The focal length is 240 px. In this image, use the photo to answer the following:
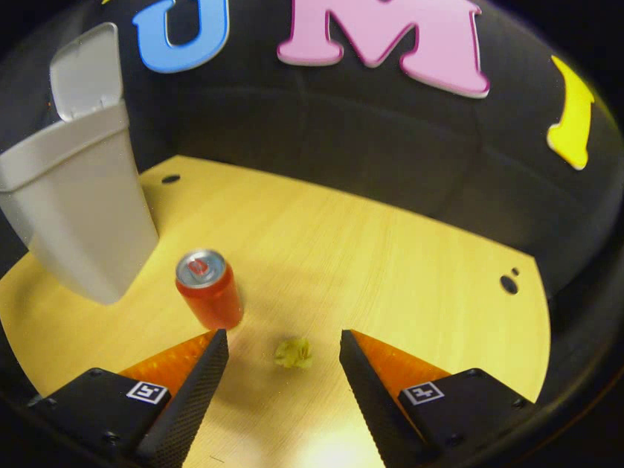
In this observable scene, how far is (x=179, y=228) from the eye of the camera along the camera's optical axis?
1.341 feet

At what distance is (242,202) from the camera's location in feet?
1.621

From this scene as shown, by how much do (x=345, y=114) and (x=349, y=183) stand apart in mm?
184

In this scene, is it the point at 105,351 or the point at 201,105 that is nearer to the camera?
the point at 105,351

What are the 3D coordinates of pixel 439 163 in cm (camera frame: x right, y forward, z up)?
(25.6, 39.9, 15.5)

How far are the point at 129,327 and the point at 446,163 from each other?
616 mm

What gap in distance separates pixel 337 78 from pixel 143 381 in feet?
1.593

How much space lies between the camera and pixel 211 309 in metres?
0.214

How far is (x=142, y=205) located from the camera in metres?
0.292

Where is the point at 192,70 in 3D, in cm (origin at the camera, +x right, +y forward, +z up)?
(-25.3, 36.6, 43.3)

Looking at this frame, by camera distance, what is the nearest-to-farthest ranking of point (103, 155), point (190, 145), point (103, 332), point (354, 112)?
point (103, 155)
point (103, 332)
point (354, 112)
point (190, 145)

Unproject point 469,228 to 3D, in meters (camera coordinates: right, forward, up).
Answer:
(0.387, 0.485, 0.018)

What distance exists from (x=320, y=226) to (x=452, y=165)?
302 millimetres

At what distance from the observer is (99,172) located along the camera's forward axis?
0.186 metres

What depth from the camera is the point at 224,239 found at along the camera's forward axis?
15.77 inches

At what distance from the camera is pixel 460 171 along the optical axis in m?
0.390

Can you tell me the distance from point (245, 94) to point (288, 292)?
0.449 meters

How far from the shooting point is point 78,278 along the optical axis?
19.7 centimetres

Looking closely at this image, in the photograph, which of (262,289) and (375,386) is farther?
(262,289)

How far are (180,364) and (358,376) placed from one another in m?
0.091

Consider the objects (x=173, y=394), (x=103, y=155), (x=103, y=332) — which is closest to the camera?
(x=173, y=394)

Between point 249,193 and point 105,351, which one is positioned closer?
point 105,351

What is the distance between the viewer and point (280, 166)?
0.561 m
